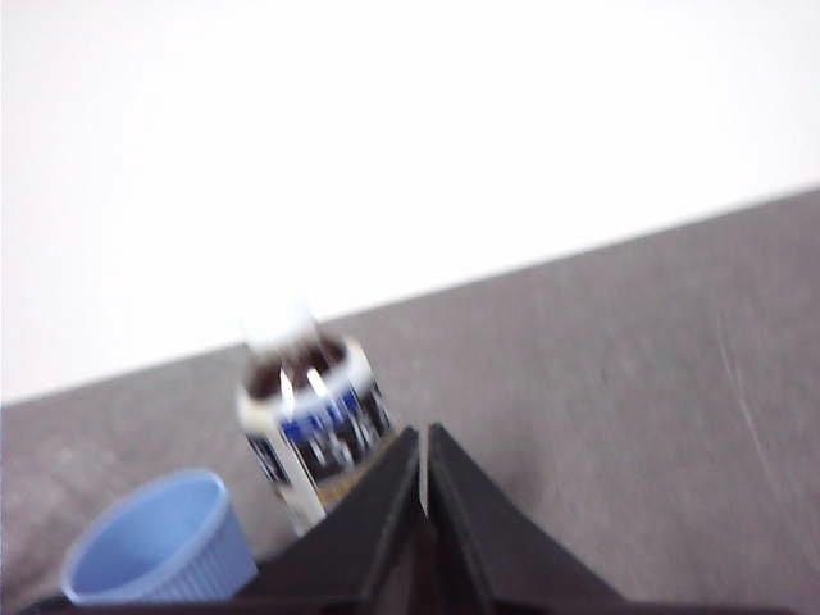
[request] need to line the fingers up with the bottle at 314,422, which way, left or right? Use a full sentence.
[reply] The bottle at 314,422 is positioned to the gripper's left.
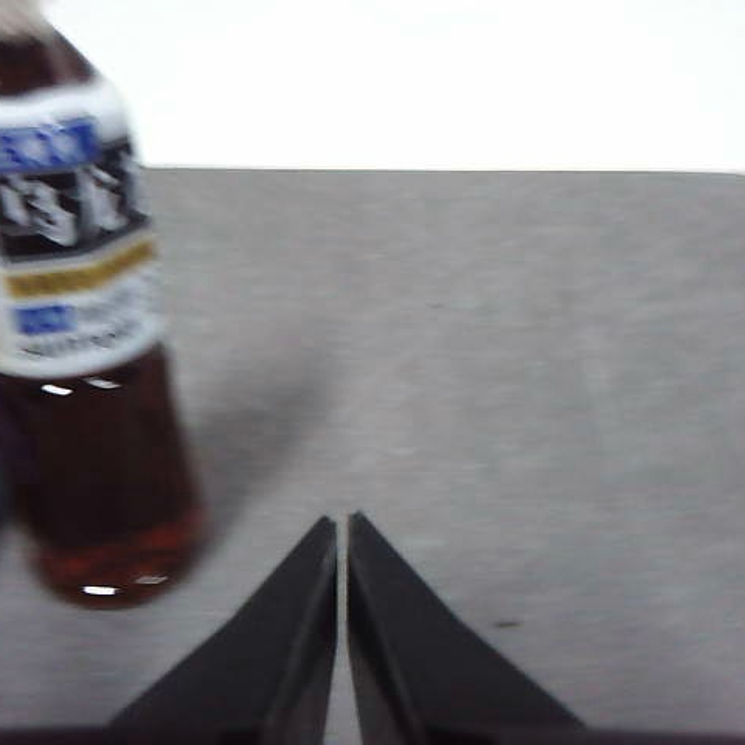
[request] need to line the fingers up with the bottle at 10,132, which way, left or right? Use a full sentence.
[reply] The bottle at 10,132 is positioned to the gripper's left.
